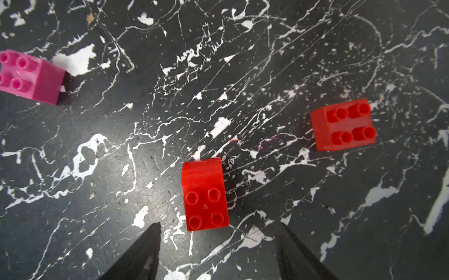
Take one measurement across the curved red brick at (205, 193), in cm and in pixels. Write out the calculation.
Physical size ≈ 2.6 cm
Endpoints: (183, 197), (225, 191)
Size in the image = sqrt((225 - 183)^2 + (197 - 191)^2) = 42 px
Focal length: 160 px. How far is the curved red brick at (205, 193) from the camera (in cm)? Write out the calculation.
Depth = focal length * physical size / size in the image = 160 * 2.6 / 42 = 9.9 cm
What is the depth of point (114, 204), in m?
0.138
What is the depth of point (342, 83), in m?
0.137
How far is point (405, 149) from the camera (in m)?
0.135
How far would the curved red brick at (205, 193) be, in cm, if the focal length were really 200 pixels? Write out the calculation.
Depth = focal length * physical size / size in the image = 200 * 2.6 / 42 = 12.4 cm
